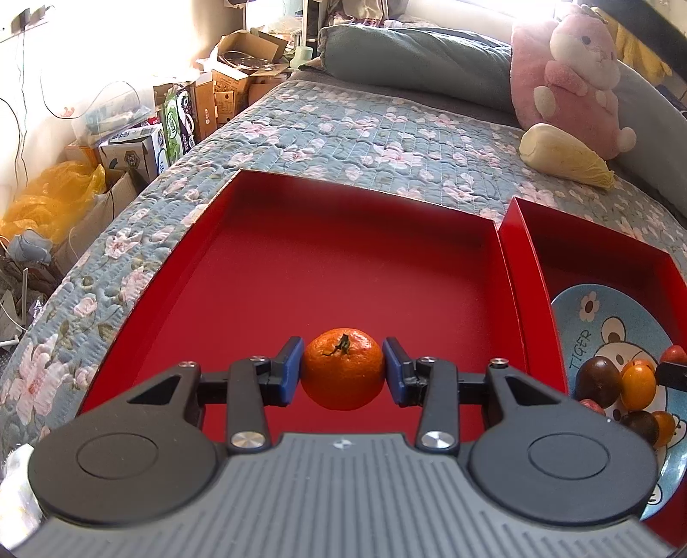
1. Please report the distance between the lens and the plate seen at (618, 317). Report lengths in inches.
Estimated at 8.4in.
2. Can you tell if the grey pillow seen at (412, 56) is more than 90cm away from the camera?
no
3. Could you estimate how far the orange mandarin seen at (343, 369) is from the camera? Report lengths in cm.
12.7cm from the camera.
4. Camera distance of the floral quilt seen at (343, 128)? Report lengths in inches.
I'd say 17.3in.
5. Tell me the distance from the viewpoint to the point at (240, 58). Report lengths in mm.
Looks like 1567mm.
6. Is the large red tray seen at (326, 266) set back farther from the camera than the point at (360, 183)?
no
